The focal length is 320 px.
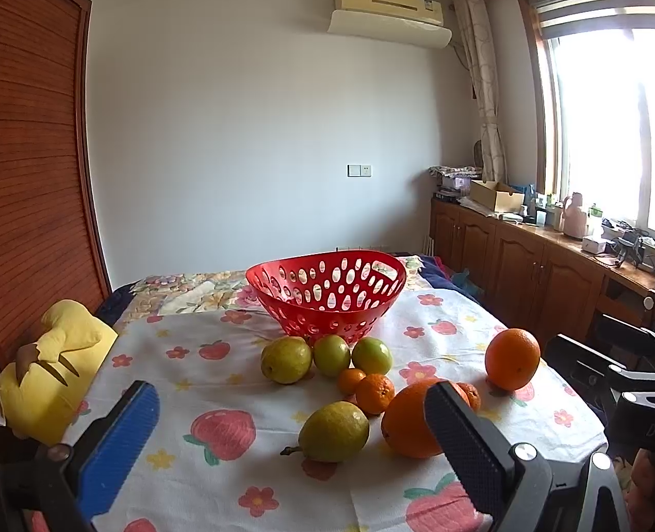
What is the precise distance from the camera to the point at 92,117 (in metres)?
1.62

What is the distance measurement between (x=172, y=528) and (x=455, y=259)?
7.264 feet

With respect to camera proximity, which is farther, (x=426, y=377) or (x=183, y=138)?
(x=183, y=138)

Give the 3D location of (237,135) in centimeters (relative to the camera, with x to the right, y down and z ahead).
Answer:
(-58.1, -89.0, 194.4)

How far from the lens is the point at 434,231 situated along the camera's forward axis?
2379 millimetres

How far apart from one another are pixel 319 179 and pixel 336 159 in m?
0.18

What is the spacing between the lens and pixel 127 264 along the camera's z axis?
205.2 centimetres

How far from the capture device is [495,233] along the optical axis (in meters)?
1.67

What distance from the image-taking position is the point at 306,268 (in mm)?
591

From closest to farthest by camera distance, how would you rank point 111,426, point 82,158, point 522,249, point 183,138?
point 111,426
point 82,158
point 522,249
point 183,138

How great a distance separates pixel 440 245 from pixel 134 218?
7.431 feet

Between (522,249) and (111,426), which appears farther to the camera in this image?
(522,249)

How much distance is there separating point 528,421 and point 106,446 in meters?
0.42

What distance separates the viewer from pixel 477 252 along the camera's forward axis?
1858 mm

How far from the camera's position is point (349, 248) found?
93.41 inches

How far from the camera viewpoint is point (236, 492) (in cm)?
22.7

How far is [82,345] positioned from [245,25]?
2180 millimetres

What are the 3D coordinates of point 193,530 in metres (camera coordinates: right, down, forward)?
(-0.108, 0.223, 0.180)

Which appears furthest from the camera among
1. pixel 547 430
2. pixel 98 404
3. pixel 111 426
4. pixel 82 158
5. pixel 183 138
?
pixel 183 138

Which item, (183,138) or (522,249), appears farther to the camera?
(183,138)

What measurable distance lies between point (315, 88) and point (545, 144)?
1552 mm

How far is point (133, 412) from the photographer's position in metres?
0.08

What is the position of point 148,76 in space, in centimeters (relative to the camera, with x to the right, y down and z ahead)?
(-118.0, -136.0, 164.5)
